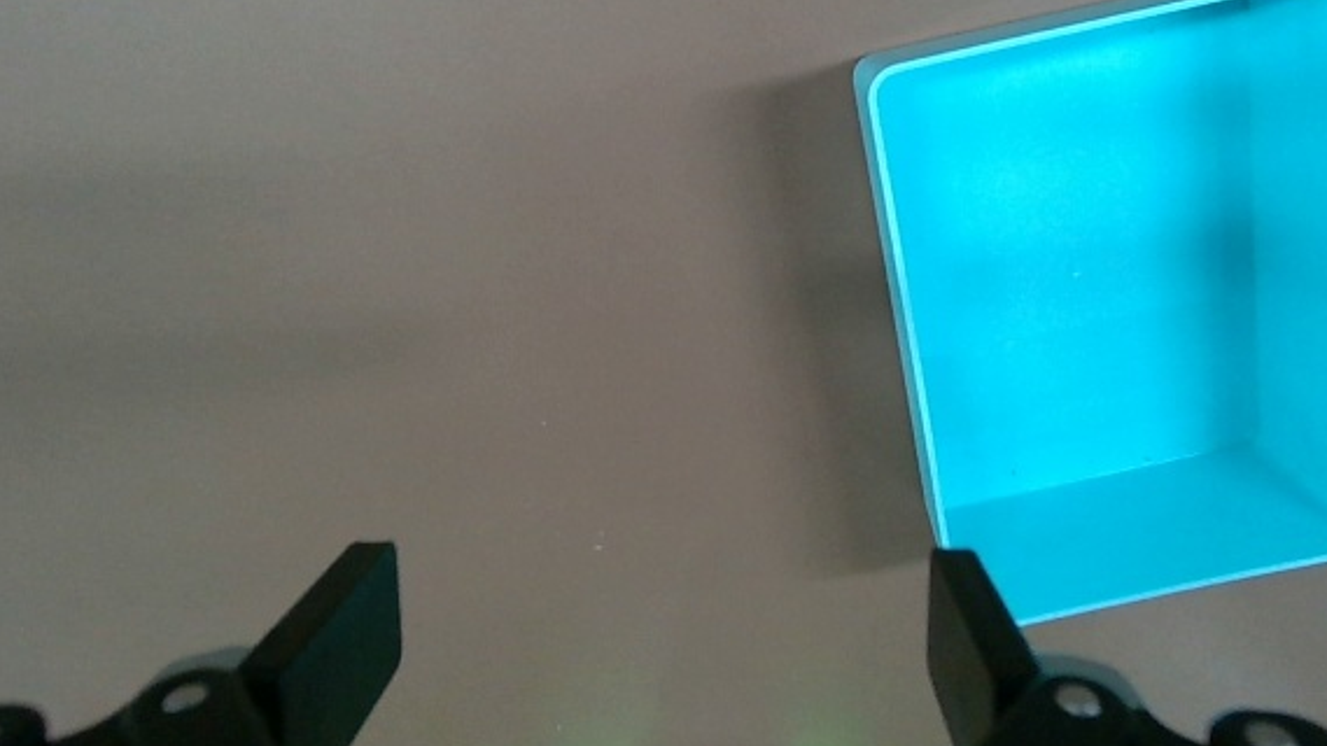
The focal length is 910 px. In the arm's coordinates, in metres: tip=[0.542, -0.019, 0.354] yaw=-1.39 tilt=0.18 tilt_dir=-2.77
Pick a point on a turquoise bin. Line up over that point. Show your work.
Turquoise bin: pixel (1134, 194)
Spot straight below the gripper: (685, 159)
Error right in the picture ~ 0.263 m
Error up in the picture ~ -0.026 m
Picture right, in the arm's axes = (cos(yaw), sin(yaw)) = (cos(-1.39), sin(-1.39)) = (0.180, -0.984)
Picture up, in the arm's axes = (-sin(yaw), cos(yaw)) = (0.984, 0.180)
Move = error right * picture right + error up * picture up = 0.263 * (0.180, -0.984) + (-0.026) * (0.984, 0.180) = (0.022, -0.263) m
Goal = tip + move = (0.542, -0.019) + (0.022, -0.263) = (0.564, -0.282) m
Length of the move = sqrt(0.022**2 + (-0.263)**2) = 0.264 m
Lined up before moving (within 0.02 m)? 0.264 >= 0.02, so no
